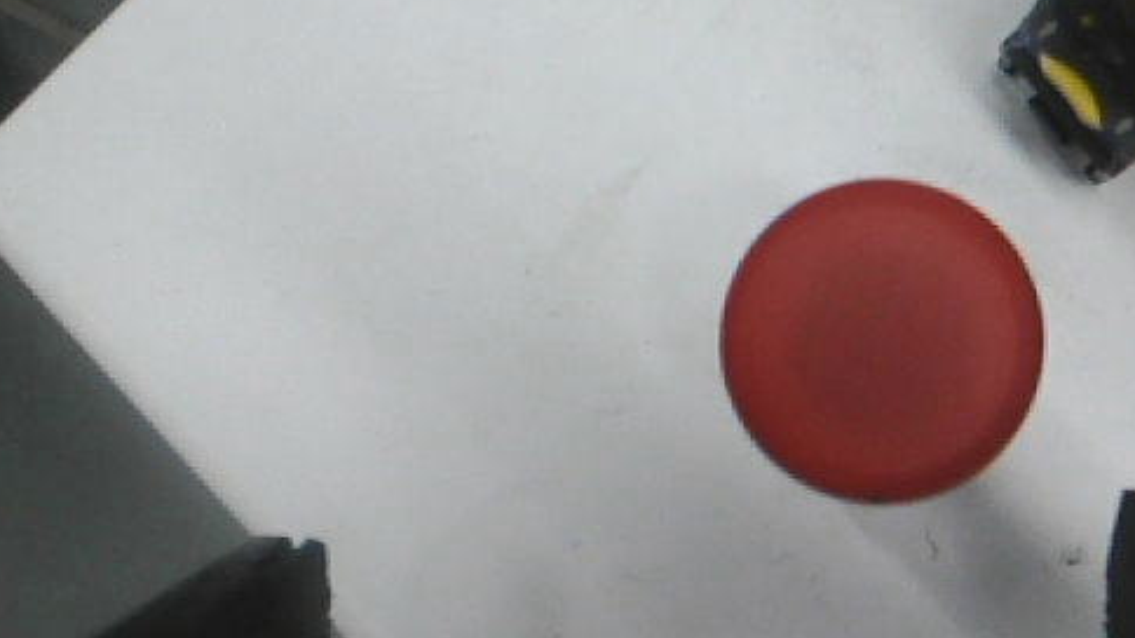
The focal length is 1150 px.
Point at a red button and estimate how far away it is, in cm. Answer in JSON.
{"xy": [882, 313], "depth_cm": 13.9}
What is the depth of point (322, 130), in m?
0.222
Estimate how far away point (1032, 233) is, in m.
0.211
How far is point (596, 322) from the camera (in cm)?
21.6
